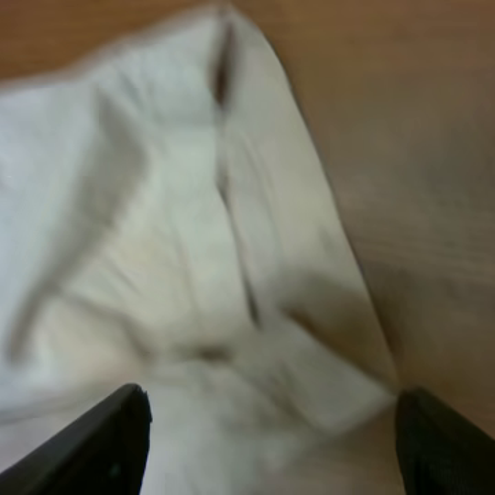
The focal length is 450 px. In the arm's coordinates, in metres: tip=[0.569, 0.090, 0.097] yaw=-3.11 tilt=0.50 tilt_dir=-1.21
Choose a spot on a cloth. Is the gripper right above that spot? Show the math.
Cloth: at (92, 245)
Where the gripper would land: (313, 333)
Error right in the image: about -0.111 m
Error up in the image: about 0.040 m
Image right, in the arm's axes = (cos(yaw), sin(yaw)) = (cos(-3.11), sin(-3.11)) = (-1.000, -0.032)
Image up, in the arm's axes = (-sin(yaw), cos(yaw)) = (0.032, -1.000)
Move = error right * image right + error up * image up = -0.111 * (-1.000, -0.032) + 0.040 * (0.032, -1.000) = (0.112, -0.036) m
New position = tip + move = (0.569, 0.090) + (0.112, -0.036) = (0.681, 0.054) m
Distance to move = sqrt(0.112^2 + (-0.036)^2) = 0.118 m
Lined up (within 0.02 m)? 0.118 >= 0.02, so no
